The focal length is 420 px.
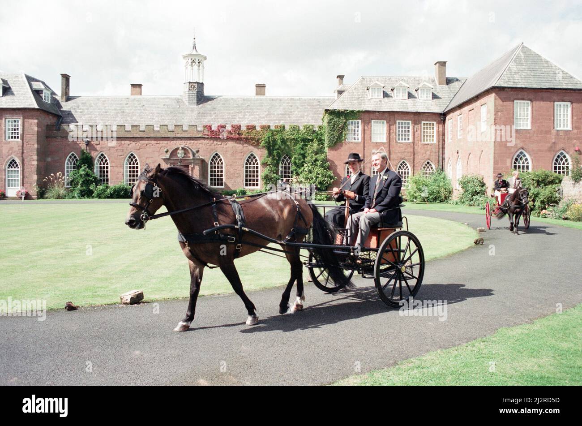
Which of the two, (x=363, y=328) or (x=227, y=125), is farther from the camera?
(x=227, y=125)

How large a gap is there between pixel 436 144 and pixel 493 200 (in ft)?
51.2

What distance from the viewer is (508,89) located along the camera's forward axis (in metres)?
28.1

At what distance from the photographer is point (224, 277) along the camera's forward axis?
28.7 feet

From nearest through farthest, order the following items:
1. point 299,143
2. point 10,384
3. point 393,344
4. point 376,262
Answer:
point 10,384 < point 393,344 < point 376,262 < point 299,143

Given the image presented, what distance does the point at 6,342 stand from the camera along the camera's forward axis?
484 centimetres

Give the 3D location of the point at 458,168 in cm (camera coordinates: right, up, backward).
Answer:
(1376, 368, -3456)

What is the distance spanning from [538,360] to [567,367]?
0.24 meters

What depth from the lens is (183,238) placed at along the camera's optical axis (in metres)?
5.21

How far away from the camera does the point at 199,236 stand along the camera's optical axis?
518 centimetres

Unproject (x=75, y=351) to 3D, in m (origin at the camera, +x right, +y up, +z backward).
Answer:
(-2.34, -1.51, -4.57)

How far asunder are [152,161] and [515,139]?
96.1 ft

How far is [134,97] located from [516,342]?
140ft

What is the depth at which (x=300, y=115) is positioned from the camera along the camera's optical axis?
130 feet

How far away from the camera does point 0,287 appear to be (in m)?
7.34

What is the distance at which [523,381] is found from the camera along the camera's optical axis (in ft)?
12.1

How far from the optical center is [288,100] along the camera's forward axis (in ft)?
134

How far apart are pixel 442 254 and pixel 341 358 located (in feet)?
24.1

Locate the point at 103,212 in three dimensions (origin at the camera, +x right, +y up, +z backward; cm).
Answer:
(-976, 2, -2188)

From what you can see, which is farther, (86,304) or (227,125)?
(227,125)

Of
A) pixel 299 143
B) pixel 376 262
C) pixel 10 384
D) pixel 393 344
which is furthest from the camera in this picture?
pixel 299 143

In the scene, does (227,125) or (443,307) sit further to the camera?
(227,125)

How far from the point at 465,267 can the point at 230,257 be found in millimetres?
6155
